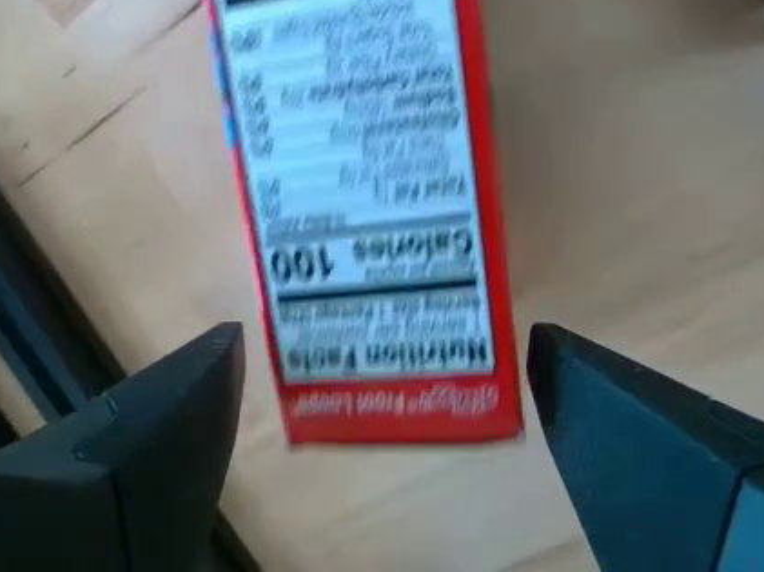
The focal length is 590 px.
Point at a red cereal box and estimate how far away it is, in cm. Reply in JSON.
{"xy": [356, 173], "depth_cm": 10.0}
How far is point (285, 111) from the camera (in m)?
0.10
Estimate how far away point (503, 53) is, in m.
0.15
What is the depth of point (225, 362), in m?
0.09
